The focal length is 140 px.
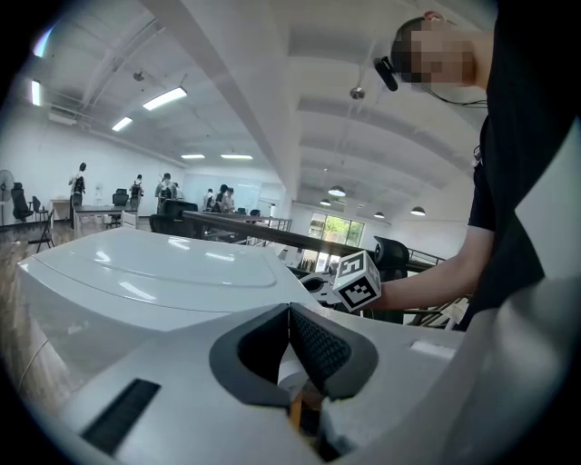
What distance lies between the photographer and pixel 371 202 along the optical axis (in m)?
5.336

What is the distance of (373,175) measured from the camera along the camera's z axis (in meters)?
4.385

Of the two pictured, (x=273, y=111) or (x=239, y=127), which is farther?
(x=239, y=127)

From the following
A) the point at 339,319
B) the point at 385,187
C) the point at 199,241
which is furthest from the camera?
the point at 385,187

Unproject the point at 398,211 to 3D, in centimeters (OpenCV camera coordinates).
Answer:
(488.1, -97.8, 514.3)

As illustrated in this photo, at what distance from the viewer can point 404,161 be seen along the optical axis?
3154mm

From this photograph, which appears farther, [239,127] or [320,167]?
[320,167]

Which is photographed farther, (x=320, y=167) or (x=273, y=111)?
(x=320, y=167)

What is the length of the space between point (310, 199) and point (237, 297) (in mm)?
5904

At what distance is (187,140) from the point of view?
156.30 inches

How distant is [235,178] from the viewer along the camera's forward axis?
495.9cm

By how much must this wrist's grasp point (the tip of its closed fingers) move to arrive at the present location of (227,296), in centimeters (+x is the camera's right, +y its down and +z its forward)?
(-8.0, 2.0, 3.3)

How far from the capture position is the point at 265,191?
198.71 inches

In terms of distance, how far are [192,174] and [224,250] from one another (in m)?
6.860

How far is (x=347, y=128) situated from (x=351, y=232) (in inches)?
154.06

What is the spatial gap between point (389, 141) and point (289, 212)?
428.7 cm

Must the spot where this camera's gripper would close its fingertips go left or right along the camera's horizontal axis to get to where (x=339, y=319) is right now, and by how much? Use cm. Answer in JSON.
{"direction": "right", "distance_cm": 2.2}

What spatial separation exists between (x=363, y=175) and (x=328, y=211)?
1998mm

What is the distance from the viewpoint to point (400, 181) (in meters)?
4.098

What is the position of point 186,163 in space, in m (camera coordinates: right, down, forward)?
(-4.626, -3.110, 4.927)

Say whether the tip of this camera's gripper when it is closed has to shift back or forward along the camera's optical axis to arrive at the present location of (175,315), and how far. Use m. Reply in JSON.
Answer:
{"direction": "back", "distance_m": 0.020}

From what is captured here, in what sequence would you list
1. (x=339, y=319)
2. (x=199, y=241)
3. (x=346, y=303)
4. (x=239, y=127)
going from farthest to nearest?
(x=239, y=127)
(x=199, y=241)
(x=346, y=303)
(x=339, y=319)

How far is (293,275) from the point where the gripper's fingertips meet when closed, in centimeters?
13.7

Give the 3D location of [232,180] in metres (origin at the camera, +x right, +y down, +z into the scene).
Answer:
(-2.227, -2.075, 4.970)

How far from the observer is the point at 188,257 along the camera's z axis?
0.217 m

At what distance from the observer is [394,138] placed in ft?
8.368

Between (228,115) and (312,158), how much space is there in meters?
3.001
